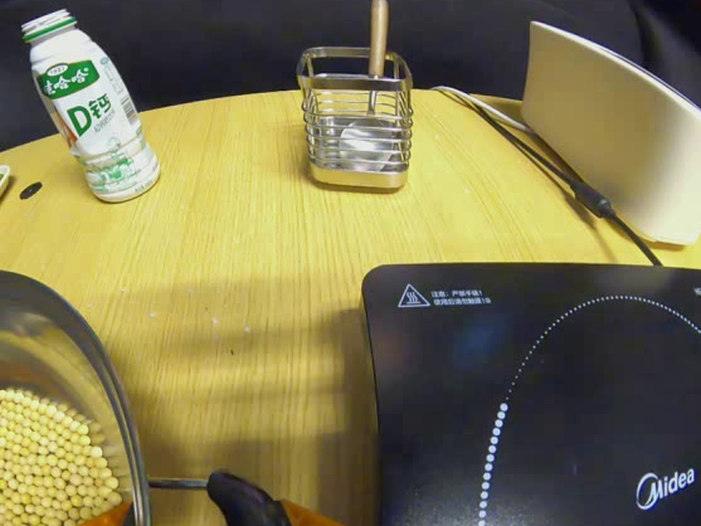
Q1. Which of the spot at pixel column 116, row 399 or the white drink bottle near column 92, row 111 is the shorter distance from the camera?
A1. the spot at pixel column 116, row 399

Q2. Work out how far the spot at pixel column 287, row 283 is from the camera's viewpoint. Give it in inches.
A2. around 9.6 in

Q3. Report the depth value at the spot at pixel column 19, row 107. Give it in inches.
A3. around 17.3 in

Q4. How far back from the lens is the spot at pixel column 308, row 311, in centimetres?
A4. around 23.0 cm

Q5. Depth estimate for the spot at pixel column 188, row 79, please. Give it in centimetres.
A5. around 52.8 cm

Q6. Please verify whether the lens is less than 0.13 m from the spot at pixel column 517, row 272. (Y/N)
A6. N

